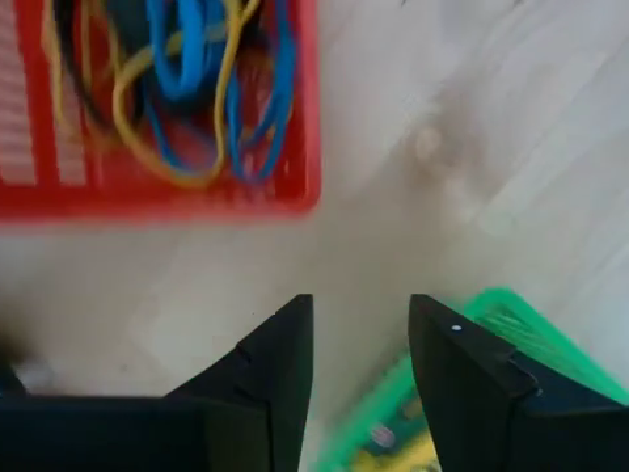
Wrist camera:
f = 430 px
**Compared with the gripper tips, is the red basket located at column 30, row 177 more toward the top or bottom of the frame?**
top

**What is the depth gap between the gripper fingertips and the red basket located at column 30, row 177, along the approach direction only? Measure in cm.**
5.4 cm

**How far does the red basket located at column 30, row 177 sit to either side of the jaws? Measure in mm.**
116 mm to the left

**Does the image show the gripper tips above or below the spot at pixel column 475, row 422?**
above

